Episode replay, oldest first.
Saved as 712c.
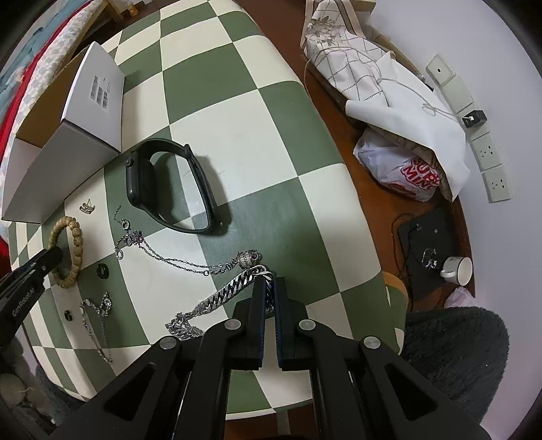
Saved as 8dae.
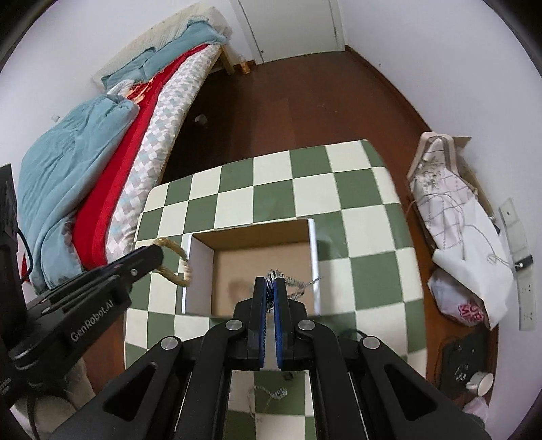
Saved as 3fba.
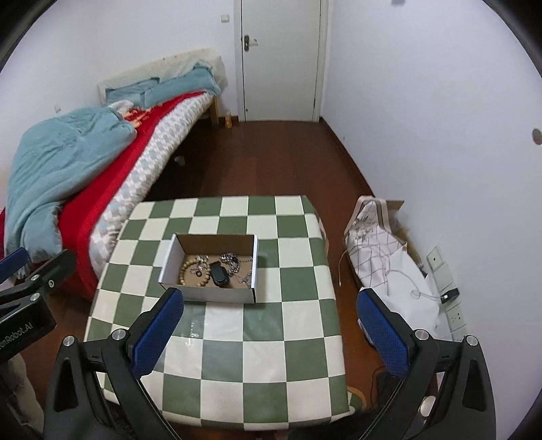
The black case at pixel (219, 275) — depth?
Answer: 14.8 in or so.
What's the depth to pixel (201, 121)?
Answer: It's roughly 83.5 in from the lens.
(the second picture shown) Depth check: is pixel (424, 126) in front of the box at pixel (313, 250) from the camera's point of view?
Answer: nope
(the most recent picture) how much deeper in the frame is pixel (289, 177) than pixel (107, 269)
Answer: 39.9 in, approximately.
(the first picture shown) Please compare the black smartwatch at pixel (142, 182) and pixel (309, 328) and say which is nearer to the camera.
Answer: I'd say pixel (309, 328).
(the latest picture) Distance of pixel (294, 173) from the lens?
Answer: 57.8 in from the camera.
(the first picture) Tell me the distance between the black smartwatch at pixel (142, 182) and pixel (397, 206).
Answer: About 25.5 in, straight-line.
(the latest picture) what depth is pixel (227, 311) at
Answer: Pixel (227, 311) sits about 15.0 in away.
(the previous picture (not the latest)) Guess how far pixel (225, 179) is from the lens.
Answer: I'd say 16.5 in.
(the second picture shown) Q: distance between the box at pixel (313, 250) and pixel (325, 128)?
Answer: I get 39.7 in.
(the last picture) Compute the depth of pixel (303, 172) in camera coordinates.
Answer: Roughly 58.2 in.
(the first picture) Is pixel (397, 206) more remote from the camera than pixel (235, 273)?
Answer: yep
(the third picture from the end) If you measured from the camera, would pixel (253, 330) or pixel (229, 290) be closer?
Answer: Closer: pixel (253, 330)
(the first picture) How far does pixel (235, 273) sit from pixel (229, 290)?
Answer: roughly 0.5 in
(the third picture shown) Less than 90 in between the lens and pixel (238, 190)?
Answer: yep
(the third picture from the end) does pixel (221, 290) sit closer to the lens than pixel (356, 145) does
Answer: yep
